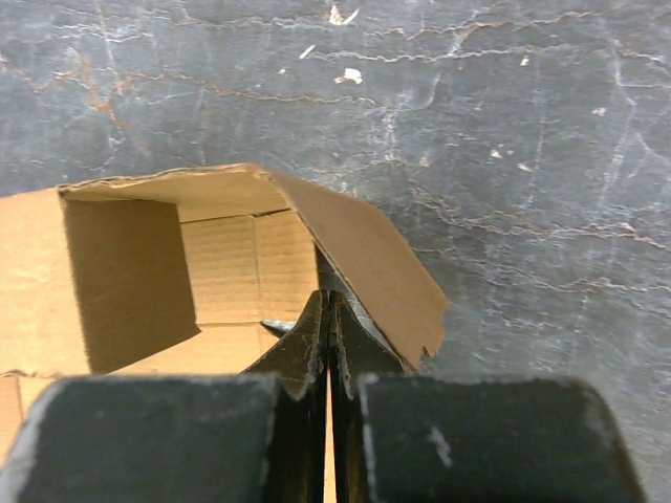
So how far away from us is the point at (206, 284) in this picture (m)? 0.189 m
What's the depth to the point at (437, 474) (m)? 0.029 m
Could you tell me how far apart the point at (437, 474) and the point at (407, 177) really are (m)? 0.139 m
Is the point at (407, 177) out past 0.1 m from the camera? yes
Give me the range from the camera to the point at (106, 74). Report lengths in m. 0.207 m
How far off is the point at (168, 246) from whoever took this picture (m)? 0.130 m
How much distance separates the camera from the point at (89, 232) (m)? 0.105 m
